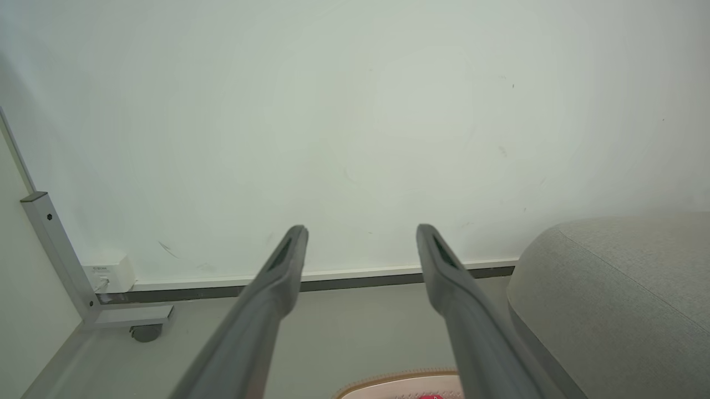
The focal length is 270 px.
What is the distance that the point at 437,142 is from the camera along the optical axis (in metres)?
0.687

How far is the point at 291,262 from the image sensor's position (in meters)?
0.085

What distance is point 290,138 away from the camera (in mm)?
627

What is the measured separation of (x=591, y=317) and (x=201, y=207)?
846 millimetres

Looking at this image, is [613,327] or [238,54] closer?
[613,327]

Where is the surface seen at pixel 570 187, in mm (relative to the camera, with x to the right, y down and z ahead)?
(661, -77, 812)

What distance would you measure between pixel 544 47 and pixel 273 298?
83.7 cm

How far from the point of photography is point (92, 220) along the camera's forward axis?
0.633m

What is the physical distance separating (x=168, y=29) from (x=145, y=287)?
0.633 metres

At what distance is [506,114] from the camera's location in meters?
0.682

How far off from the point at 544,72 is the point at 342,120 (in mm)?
517

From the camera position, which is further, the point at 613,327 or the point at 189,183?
the point at 189,183

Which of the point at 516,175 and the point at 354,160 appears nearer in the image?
the point at 354,160

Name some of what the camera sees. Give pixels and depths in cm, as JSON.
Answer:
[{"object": "seat", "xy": [621, 293], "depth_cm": 42.7}]

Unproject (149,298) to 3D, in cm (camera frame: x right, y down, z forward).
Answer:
(-56.8, 23.9, 72.8)

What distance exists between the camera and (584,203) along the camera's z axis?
85.0 centimetres

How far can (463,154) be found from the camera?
2.336 ft

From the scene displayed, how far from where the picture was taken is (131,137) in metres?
0.573
